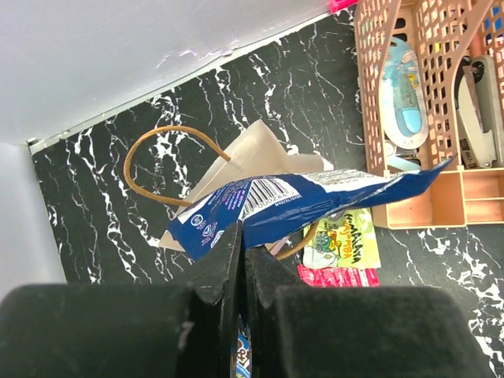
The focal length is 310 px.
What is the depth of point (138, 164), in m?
0.517
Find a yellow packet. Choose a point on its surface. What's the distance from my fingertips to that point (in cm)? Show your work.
Where the fingertips would meet: pixel (242, 230), depth: about 14.9 cm
Yellow packet: pixel (343, 243), depth: about 42.7 cm
Ahead = object depth - fingertip depth = 42.7 - 14.9 = 27.8 cm
Right of the fingertips: about 13.7 cm
Down from the fingertips: about 5.4 cm
Distance = sqrt(ahead^2 + right^2 + down^2) = sqrt(27.8^2 + 13.7^2 + 5.4^2) = 31.5 cm
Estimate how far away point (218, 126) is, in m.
0.496
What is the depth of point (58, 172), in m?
0.544
